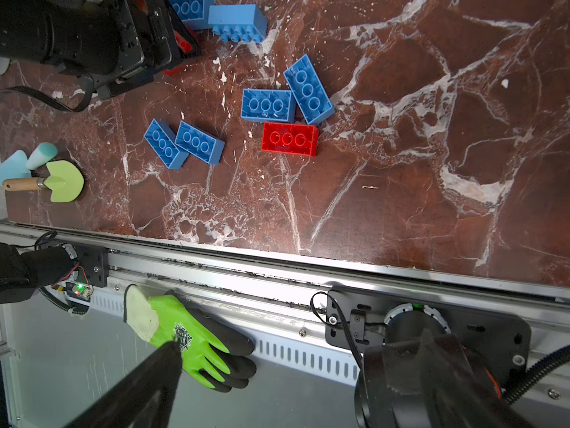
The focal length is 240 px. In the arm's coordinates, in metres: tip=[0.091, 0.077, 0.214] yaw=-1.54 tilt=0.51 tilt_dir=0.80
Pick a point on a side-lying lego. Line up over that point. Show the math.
Side-lying lego: pixel (288, 138)
Spot straight below the gripper: (355, 240)
Offset right in the image ≈ -0.079 m
Offset up in the image ≈ 0.113 m
Image right, in the arm's axes = (cos(yaw), sin(yaw)) = (cos(-1.54), sin(-1.54)) = (0.031, -1.000)
Image up, in the arm's axes = (-sin(yaw), cos(yaw)) = (1.000, 0.031)
Move = offset right * image right + offset up * image up = -0.079 * (0.031, -1.000) + 0.113 * (1.000, 0.031) = (0.111, 0.083) m
Goal = tip + move = (0.091, 0.077) + (0.111, 0.083) = (0.202, 0.160) m
Length of the move = sqrt(0.111^2 + 0.083^2) = 0.139 m
Lined up to begin with (within 0.02 m)? 0.139 >= 0.02, so no
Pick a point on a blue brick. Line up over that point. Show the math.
Blue brick: pixel (315, 104)
Spot straight below the gripper: (355, 240)
Offset right in the image ≈ -0.046 m
Offset up in the image ≈ 0.148 m
Image right, in the arm's axes = (cos(yaw), sin(yaw)) = (cos(-1.54), sin(-1.54)) = (0.031, -1.000)
Image up, in the arm's axes = (-sin(yaw), cos(yaw)) = (1.000, 0.031)
Move = offset right * image right + offset up * image up = -0.046 * (0.031, -1.000) + 0.148 * (1.000, 0.031) = (0.147, 0.051) m
Goal = tip + move = (0.091, 0.077) + (0.147, 0.051) = (0.238, 0.128) m
Length of the move = sqrt(0.147^2 + 0.051^2) = 0.156 m
Lined up to begin with (within 0.02 m)? 0.156 >= 0.02, so no
